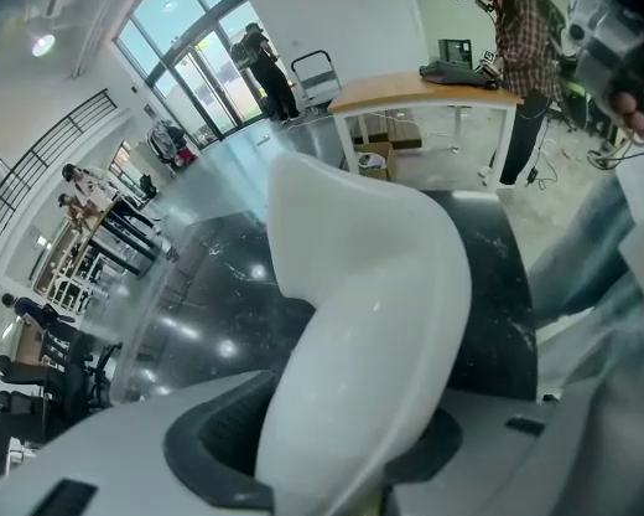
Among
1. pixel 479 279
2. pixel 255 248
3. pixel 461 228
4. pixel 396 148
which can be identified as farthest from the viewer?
pixel 396 148

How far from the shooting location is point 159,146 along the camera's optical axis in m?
3.706

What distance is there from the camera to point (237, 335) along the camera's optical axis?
0.517 ft

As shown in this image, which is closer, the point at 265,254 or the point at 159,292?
the point at 265,254

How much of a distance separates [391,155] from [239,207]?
4.597 ft

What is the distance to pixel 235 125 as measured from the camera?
3.761 m

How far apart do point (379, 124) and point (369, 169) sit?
42.97 inches

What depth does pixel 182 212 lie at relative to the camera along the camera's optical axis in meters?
2.294

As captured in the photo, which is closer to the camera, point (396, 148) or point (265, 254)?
point (265, 254)

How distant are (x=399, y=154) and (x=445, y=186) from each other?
1.950 feet

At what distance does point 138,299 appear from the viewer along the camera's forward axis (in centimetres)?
156.6

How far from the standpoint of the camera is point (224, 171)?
2.458 m

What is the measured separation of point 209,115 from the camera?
3606 mm

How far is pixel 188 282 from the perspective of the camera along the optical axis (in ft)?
0.769

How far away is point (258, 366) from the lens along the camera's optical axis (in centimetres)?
13.3

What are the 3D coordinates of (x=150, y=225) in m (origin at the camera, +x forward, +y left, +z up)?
(2.216, 2.594, 0.570)

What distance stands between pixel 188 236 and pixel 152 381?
0.264 m

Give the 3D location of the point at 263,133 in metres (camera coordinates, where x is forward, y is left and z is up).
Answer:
(2.831, 0.968, 2.149)

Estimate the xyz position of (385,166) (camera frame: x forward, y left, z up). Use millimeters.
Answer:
(1205, -437, 628)

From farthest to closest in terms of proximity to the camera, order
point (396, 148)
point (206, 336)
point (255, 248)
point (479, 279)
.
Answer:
point (396, 148) > point (255, 248) > point (206, 336) > point (479, 279)

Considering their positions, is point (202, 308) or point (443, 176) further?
point (443, 176)

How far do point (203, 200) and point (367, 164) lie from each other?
82.27 inches

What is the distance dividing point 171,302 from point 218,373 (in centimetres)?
16.3
